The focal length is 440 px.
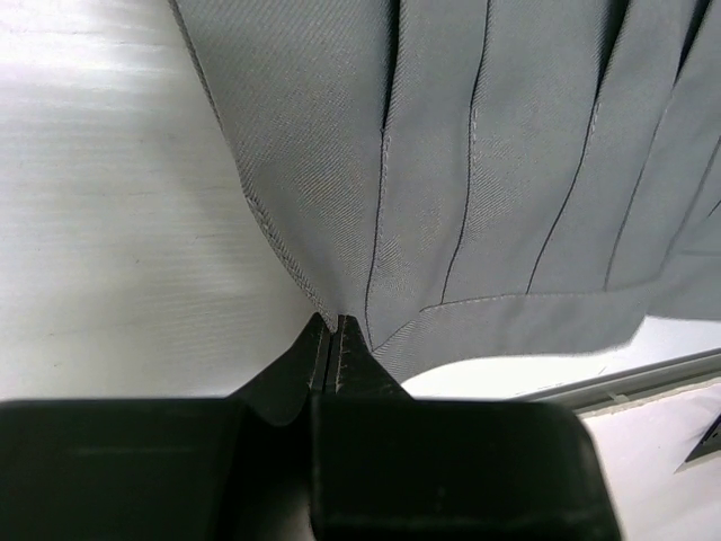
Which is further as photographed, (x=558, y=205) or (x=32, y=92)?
(x=558, y=205)

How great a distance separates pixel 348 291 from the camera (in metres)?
0.17

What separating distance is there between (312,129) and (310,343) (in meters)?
0.07

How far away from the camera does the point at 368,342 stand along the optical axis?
19.2 cm

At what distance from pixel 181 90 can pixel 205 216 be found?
0.04 m

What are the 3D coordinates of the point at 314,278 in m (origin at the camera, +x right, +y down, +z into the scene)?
(-0.013, 0.001, 0.159)

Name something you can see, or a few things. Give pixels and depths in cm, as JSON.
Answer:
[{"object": "clothing", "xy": [506, 147], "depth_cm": 16.5}]

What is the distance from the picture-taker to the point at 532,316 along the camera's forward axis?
0.744 feet

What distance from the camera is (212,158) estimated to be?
0.14 metres

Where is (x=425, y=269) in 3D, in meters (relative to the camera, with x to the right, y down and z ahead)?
(0.030, -0.002, 0.184)

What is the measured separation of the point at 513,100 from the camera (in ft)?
0.51

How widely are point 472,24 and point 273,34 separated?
0.06m

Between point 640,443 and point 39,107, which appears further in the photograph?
point 640,443

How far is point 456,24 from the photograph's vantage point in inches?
5.26

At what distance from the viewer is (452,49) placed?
0.14 metres

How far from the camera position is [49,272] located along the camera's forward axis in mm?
136

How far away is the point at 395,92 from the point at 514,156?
5.7 cm

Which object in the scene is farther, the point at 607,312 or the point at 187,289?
the point at 607,312
